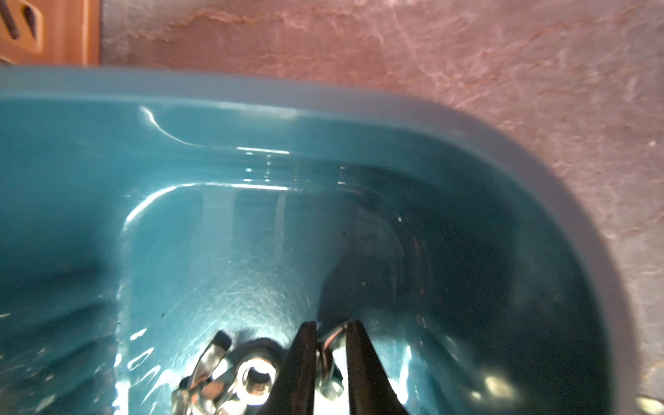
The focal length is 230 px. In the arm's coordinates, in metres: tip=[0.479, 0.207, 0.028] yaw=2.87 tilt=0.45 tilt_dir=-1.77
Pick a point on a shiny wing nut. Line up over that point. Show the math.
Shiny wing nut: pixel (328, 380)
Spot straight below the gripper: (330, 327)
Gap right in the picture ≈ 0.000 m
Gap up in the picture ≈ -0.021 m
Picture right, in the arm's axes = (cos(yaw), sin(yaw)) = (cos(2.87), sin(2.87)) = (-0.963, 0.268)
Picture up, in the arm's axes = (-sin(yaw), cos(yaw)) = (-0.268, -0.963)
Move = gap right · picture right + gap up · picture up = 0.000 · (-0.963, 0.268) + (-0.021) · (-0.268, -0.963) = (0.006, 0.020) m
New position = tip + move = (0.479, 0.207) + (0.006, 0.020) = (0.485, 0.227) m
Distance to move = √(0.006² + 0.020²) = 0.021 m
Lined up already (within 0.02 m)? 0.021 ≥ 0.02, so no
